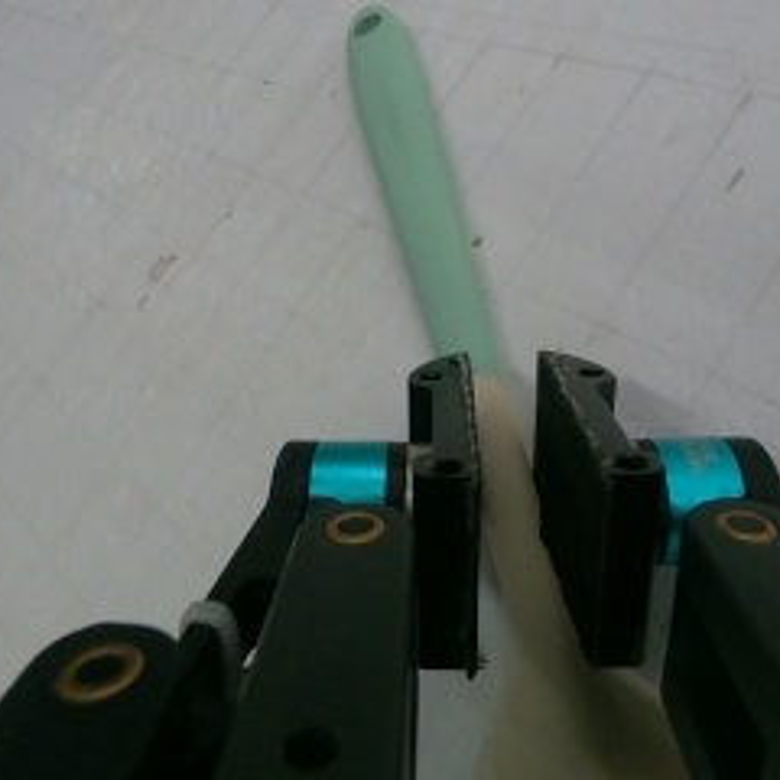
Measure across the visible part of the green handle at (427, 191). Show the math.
True size: about 1.4 cm
Edges: (387, 203), (452, 185)
Size in pixels = sqrt((452 - 387)^2 + (203 - 185)^2) = 67 px
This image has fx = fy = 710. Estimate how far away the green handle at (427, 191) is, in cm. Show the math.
Depth = focal length * true size / size in pixels = 710 * 1.4 / 67 = 14.8 cm
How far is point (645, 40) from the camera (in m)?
0.13
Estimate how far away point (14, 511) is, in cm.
15.8
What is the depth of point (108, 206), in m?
0.19
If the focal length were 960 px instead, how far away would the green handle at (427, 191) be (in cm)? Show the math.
Depth = focal length * true size / size in pixels = 960 * 1.4 / 67 = 20.1 cm
